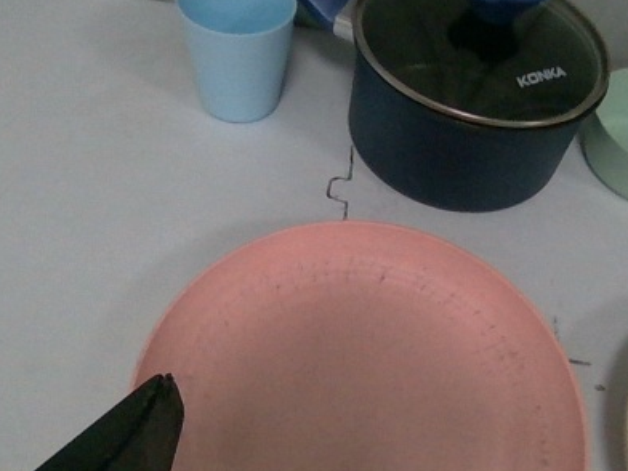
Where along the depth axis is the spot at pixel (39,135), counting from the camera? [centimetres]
44.7 centimetres from the camera.
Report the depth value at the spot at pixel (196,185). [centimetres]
43.2 centimetres.
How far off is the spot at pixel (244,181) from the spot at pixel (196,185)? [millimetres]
It comes to 31 millimetres.
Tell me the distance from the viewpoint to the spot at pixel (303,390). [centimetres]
Around 33.9 centimetres.
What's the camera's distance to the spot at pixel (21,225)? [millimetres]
402 millimetres.
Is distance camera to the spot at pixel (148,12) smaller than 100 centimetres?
yep
